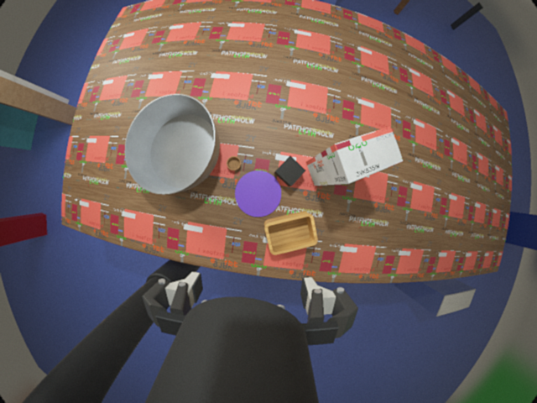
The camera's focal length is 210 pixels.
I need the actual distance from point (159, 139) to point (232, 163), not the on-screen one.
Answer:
~8 inches
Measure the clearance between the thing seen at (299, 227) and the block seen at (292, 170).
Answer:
~2 inches
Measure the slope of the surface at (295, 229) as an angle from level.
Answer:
~0 deg
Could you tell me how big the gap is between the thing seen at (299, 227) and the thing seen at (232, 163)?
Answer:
~5 inches
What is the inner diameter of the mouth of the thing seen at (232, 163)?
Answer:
~1 inch
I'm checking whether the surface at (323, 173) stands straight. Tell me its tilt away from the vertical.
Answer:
~0 deg
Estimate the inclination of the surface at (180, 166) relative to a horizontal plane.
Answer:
~0 deg
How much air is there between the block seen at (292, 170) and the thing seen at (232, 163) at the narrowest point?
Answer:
~3 inches
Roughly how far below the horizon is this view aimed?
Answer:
~86 deg
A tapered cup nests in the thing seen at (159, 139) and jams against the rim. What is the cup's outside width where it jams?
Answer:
~8 inches
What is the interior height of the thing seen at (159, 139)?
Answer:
~4 inches
